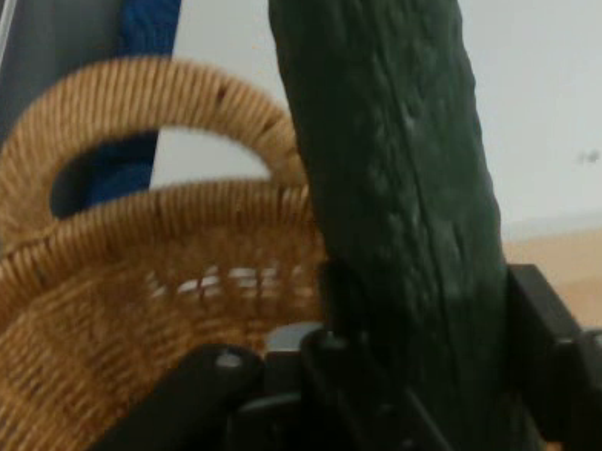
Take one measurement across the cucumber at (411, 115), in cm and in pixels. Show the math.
Physical span ≈ 3.0 cm
Edges: (298, 137), (475, 103)
Span in the image = √((475 − 298)² + (137 − 103)²) = 180 px
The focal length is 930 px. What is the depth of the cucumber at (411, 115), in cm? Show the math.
Distance = focal length × physical span ÷ span in the image = 930 × 3.0 ÷ 180 = 15.5 cm
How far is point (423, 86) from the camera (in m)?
0.146
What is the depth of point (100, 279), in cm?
33.0
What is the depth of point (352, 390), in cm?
11.7
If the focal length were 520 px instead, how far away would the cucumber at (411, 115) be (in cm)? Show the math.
Distance = focal length × physical span ÷ span in the image = 520 × 3.0 ÷ 180 = 8.7 cm
